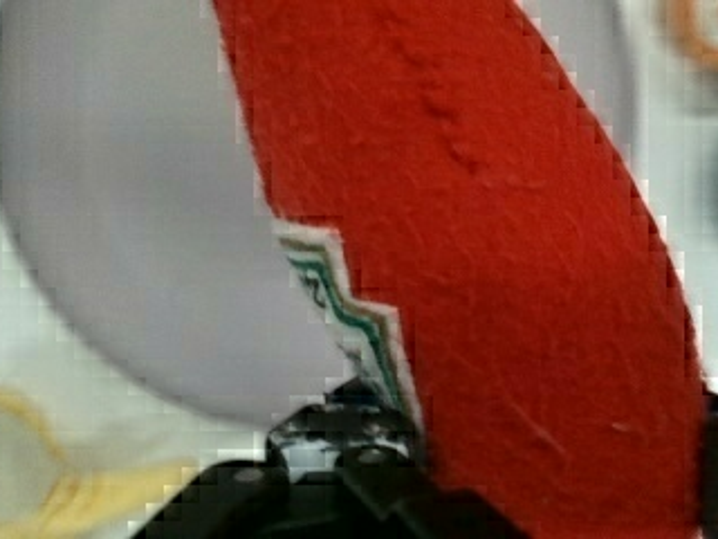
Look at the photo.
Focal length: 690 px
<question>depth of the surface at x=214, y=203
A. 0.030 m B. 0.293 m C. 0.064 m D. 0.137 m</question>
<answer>B</answer>
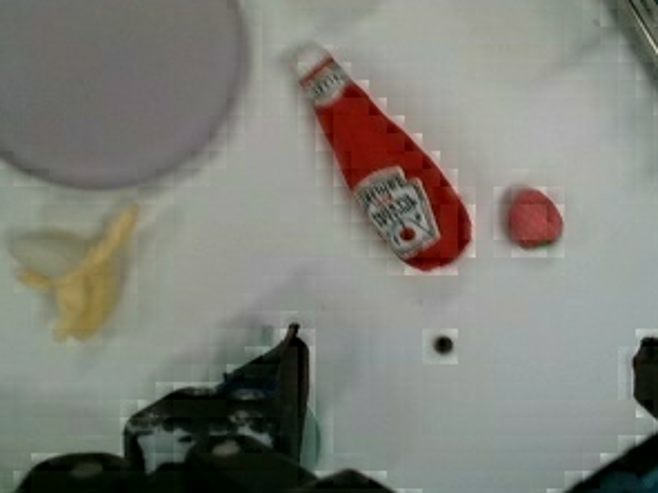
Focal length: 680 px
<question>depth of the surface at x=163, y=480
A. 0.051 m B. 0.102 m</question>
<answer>B</answer>
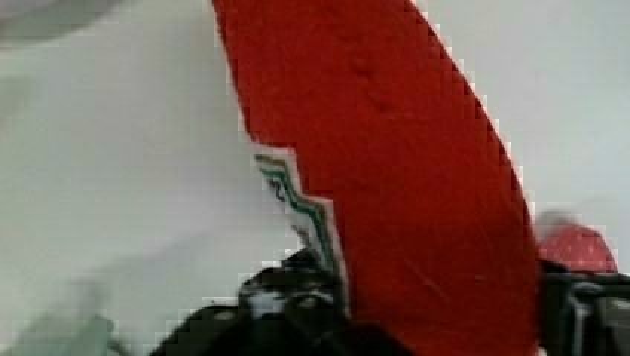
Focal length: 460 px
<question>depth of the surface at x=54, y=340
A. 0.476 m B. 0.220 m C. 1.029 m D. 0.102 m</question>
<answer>B</answer>
